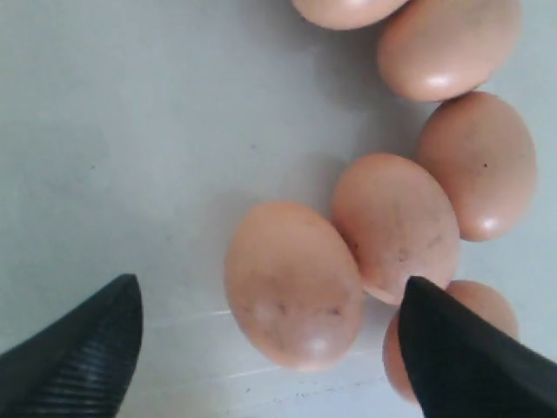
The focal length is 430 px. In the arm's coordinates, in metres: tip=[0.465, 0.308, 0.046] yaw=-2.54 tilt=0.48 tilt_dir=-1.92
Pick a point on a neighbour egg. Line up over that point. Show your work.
Neighbour egg: at (294, 293)
Spot straight below the gripper: (275, 305)
Gap right in the picture ≈ 0.004 m
Gap up in the picture ≈ 0.003 m
Picture right, in the arm's axes = (cos(yaw), sin(yaw)) = (cos(-2.54), sin(-2.54)) = (-0.824, -0.566)
Picture up, in the arm's axes = (-sin(yaw), cos(yaw)) = (0.566, -0.824)
Move = gap right × picture right + gap up × picture up = 0.004 × (-0.824, -0.566) + 0.003 × (0.566, -0.824) = (-0.002, -0.005) m
Target = tip + move = (0.465, 0.308) + (-0.002, -0.005) = (0.463, 0.303) m
Length of the move = √((-0.002)² + (-0.005)²) = 0.005 m
Lined up before moving (within 0.02 m)? 0.005 < 0.02, so yes
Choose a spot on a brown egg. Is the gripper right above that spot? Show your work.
Brown egg: at (441, 47)
Spot straight below the gripper: (275, 305)
Gap right in the picture ≈ 0.055 m
Gap up in the picture ≈ 0.076 m
Picture right, in the arm's axes = (cos(yaw), sin(yaw)) = (cos(-2.54), sin(-2.54)) = (-0.824, -0.566)
Picture up, in the arm's axes = (-sin(yaw), cos(yaw)) = (0.566, -0.824)
Move = gap right × picture right + gap up × picture up = 0.055 × (-0.824, -0.566) + 0.076 × (0.566, -0.824) = (-0.002, -0.094) m
Target = tip + move = (0.465, 0.308) + (-0.002, -0.094) = (0.463, 0.214) m
Length of the move = √((-0.002)² + (-0.094)²) = 0.094 m
Lined up (within 0.02 m)? 0.094 ≥ 0.02, so no
